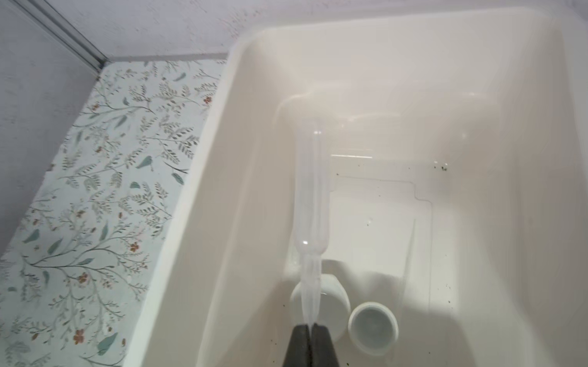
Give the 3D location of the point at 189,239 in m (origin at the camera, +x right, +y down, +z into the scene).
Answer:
(-0.068, 0.035, 0.174)

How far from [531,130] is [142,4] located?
1.925 ft

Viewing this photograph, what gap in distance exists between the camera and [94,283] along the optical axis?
1.294 ft

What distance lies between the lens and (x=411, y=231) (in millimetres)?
287

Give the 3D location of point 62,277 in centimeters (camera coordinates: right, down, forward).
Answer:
(-35.1, 13.6, 41.6)

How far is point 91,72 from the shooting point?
651 millimetres

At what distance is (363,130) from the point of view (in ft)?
0.966

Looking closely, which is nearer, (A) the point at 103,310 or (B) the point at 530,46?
(B) the point at 530,46

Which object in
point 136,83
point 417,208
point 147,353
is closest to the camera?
point 147,353

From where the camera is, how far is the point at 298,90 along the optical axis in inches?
10.24

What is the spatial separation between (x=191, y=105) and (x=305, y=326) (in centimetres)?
46.1

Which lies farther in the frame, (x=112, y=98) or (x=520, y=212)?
(x=112, y=98)

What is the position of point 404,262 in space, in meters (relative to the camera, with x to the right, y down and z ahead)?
(0.124, 0.083, 0.278)

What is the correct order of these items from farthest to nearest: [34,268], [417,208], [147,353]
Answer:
[34,268], [417,208], [147,353]

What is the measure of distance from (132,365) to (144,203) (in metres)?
0.318

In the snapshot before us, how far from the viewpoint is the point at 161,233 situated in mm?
393

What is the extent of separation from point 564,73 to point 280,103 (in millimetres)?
210

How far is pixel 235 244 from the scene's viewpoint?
0.219 metres

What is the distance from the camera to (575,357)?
10.8cm

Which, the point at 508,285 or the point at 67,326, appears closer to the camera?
the point at 508,285

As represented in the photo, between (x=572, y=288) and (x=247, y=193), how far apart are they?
21.4 cm

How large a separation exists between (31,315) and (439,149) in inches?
24.02

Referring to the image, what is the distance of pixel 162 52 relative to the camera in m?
0.577
